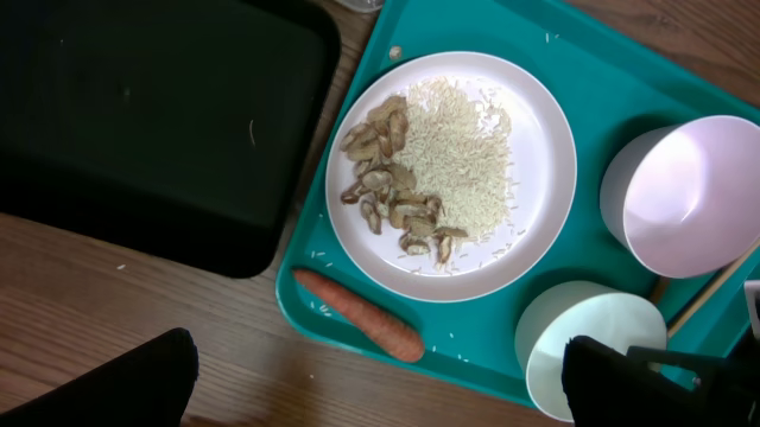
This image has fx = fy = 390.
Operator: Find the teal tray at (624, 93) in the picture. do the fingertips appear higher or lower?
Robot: The fingertips are lower in the picture.
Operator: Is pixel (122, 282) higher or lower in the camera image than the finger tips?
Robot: Pixel (122, 282) is higher in the camera image.
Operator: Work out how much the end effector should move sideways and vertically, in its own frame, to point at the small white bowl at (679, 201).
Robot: The sideways and vertical offset from the gripper's axis to the small white bowl at (679, 201) is 25.1 centimeters to the right and 5.9 centimeters down.
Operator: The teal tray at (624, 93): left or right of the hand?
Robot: From what I can see, right.
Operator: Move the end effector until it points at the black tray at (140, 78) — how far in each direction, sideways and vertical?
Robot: It needs 16.4 centimeters to the left and 4.1 centimeters up.
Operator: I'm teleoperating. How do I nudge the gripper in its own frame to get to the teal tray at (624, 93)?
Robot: In gripper coordinates, the offset from the fingertips to the teal tray at (624, 93) is 18.8 centimeters to the right, 2.7 centimeters up and 23.6 centimeters forward.
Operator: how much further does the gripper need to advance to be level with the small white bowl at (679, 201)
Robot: 22.3 centimeters ahead.
